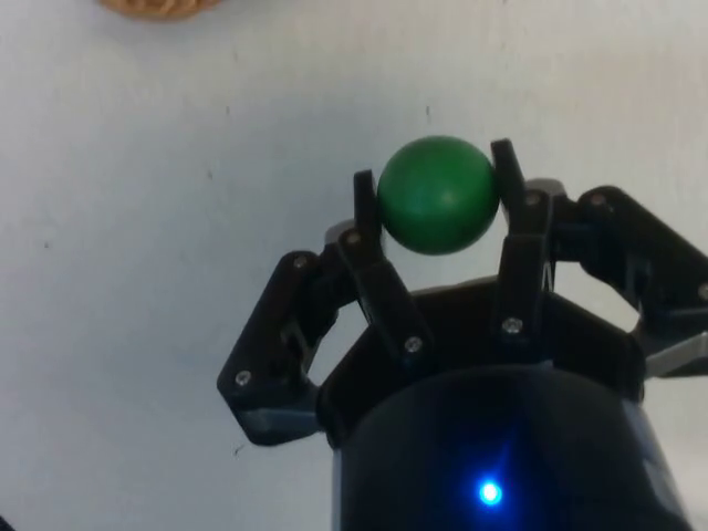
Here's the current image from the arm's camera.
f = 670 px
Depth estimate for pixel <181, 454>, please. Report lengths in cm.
54.0
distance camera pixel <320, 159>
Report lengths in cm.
37.9
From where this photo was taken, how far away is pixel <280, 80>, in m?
0.350
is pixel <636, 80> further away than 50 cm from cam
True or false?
False
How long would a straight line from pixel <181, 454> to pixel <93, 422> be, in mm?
73
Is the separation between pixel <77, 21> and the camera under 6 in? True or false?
False
